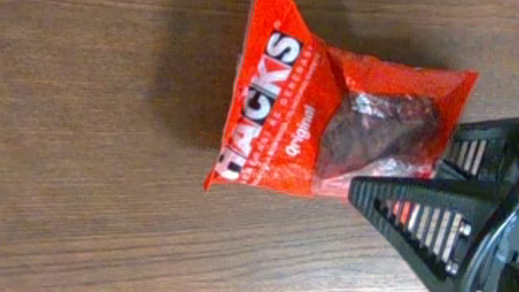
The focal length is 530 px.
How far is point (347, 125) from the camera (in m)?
0.303
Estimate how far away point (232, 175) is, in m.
0.300
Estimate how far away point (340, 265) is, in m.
0.354
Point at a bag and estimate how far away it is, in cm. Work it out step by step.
Pixel: (340, 116)
Edge pixels: (234, 87), (446, 142)
Apparent size = √((446 − 234)² + (142 − 87)²) = 219 px
Physical size ≈ 13.3 cm
Depth = focal length × physical size ÷ apparent size = 530 × 13.3 ÷ 219 = 32.2 cm
